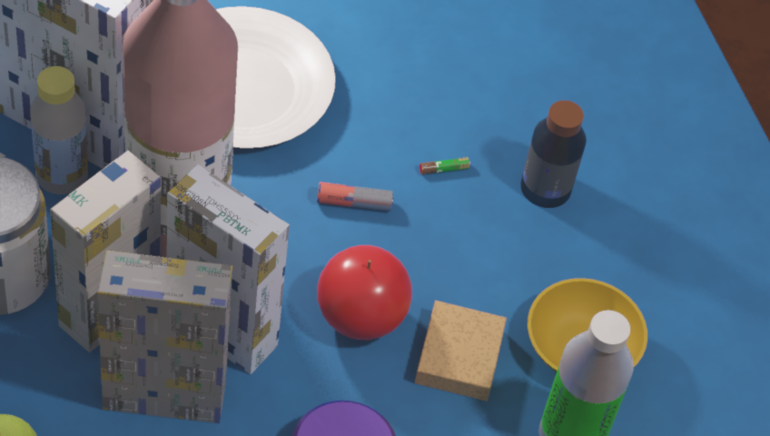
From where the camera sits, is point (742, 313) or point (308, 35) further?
point (308, 35)

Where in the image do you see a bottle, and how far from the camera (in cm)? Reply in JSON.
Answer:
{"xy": [59, 133], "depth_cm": 160.1}

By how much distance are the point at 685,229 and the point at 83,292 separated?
21.44 inches

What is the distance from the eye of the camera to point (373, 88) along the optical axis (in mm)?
1774

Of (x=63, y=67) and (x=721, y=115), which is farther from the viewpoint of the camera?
(x=721, y=115)

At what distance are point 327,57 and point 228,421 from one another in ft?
1.246

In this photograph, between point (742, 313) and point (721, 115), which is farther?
point (721, 115)

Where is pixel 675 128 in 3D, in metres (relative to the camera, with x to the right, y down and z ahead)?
(0.268, -0.083, 1.781)

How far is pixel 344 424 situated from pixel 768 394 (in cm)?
36.8

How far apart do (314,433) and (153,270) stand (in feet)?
0.648

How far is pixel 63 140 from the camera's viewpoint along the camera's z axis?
1.610 m

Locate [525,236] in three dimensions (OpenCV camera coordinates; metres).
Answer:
(0.123, 0.016, 1.693)

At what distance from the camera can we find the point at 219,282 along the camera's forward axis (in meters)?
1.427

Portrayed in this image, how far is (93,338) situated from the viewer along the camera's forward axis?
1.570m

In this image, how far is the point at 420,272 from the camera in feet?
5.446

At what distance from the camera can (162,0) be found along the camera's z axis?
142.5cm

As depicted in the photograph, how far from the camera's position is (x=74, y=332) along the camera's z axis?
1.577m

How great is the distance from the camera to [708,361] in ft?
5.364
